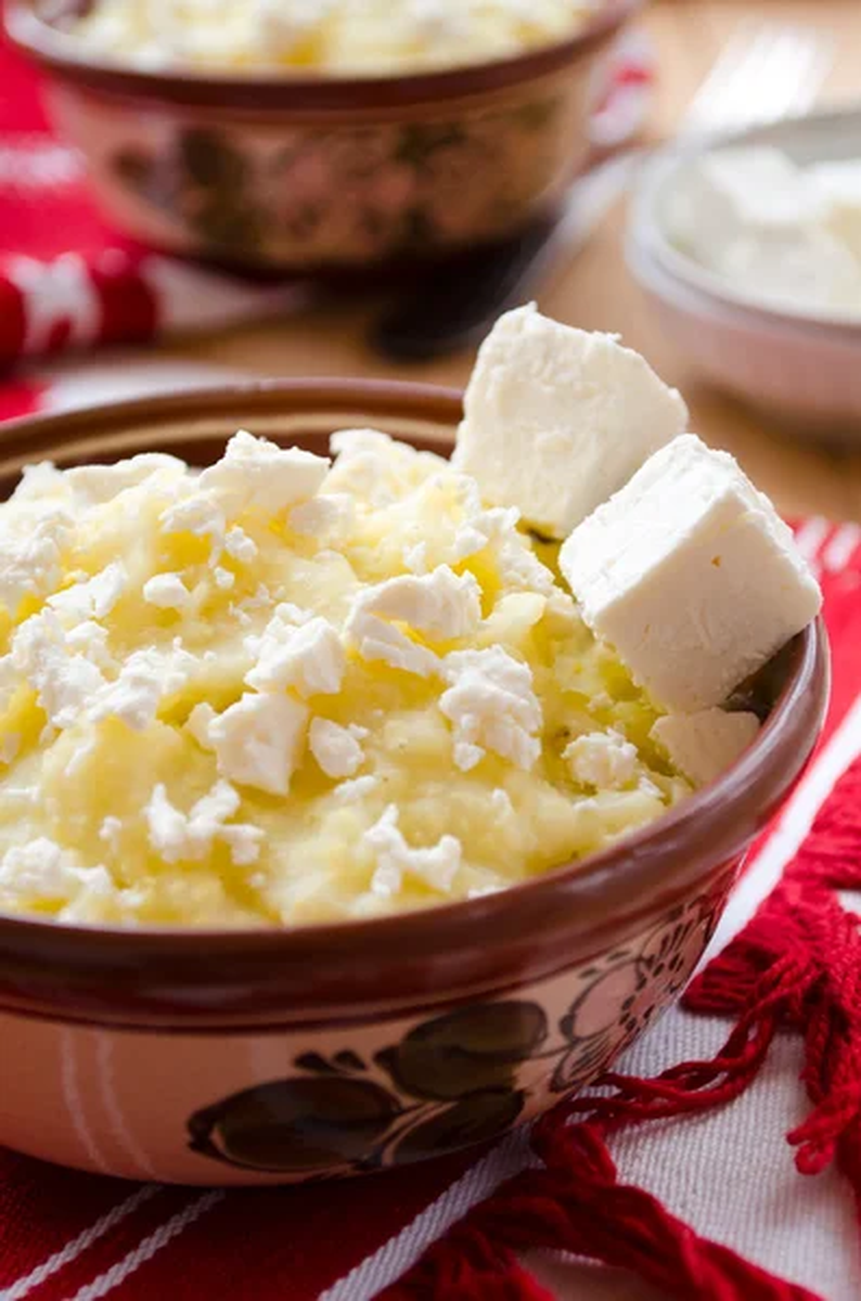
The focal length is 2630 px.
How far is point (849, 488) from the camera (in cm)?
56.0
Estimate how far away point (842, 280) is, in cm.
57.5
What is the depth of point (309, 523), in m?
0.409
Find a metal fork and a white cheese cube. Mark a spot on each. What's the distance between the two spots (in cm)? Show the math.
Metal fork: at (525, 259), depth ≈ 63.9 cm
White cheese cube: at (690, 575), depth ≈ 39.5 cm
Difference in the image plane ≈ 8.6 cm
Depth difference = 63.9 - 39.5 = 24.4 cm
Distance = sqrt(difference in the image plane^2 + depth difference^2) = sqrt(8.6^2 + 24.4^2) = 25.9 cm
